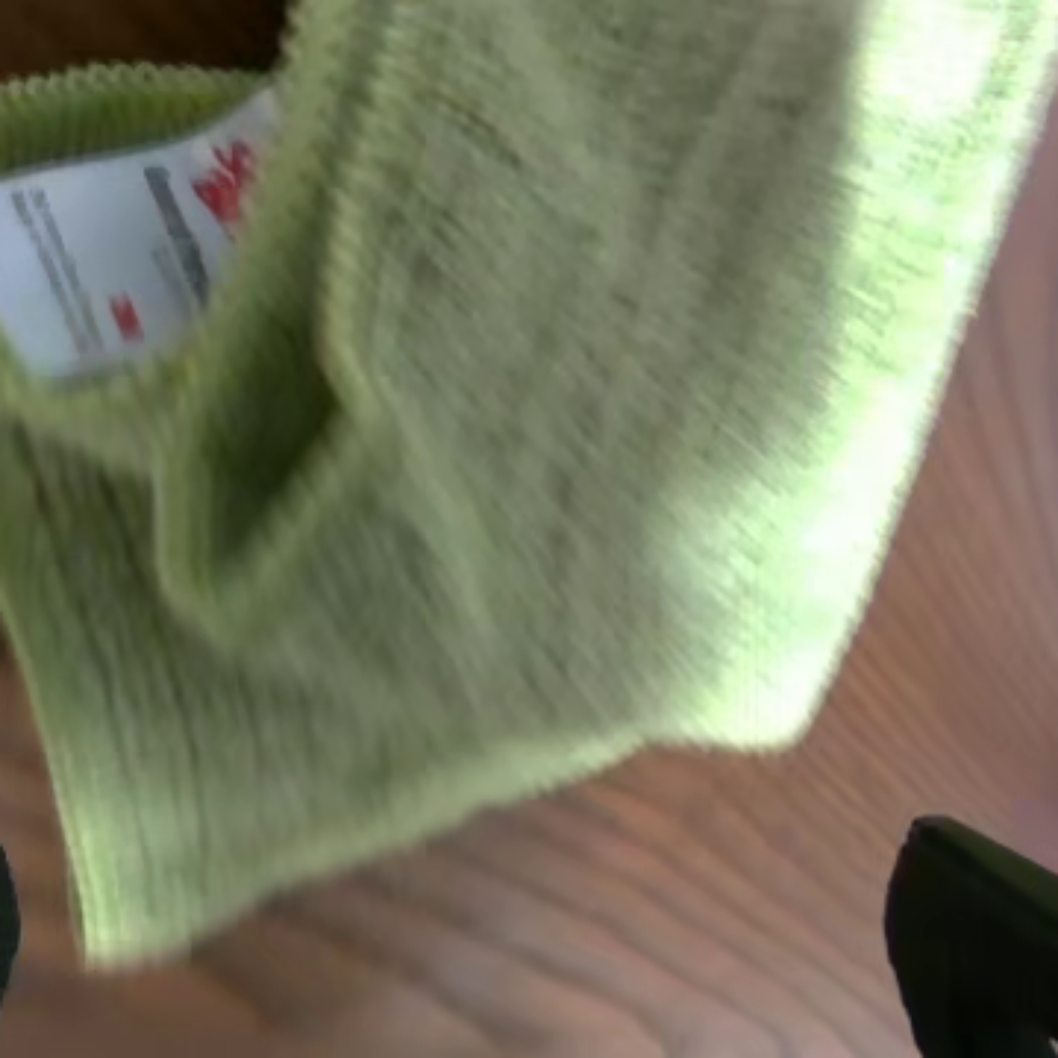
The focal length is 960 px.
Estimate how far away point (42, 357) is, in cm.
9.3
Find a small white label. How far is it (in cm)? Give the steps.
Pixel: (89, 239)
Opposite edges: (104, 156), (168, 345)
Apparent span = sqrt((168 - 104)^2 + (345 - 156)^2) = 200 px
True span ≈ 2.1 cm
Distance from the camera = focal length * true span / apparent span = 960 * 2.1 / 200 = 10.1 cm
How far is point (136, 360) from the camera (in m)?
0.10
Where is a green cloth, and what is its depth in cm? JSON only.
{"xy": [304, 480], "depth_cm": 9.9}
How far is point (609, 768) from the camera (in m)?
0.21
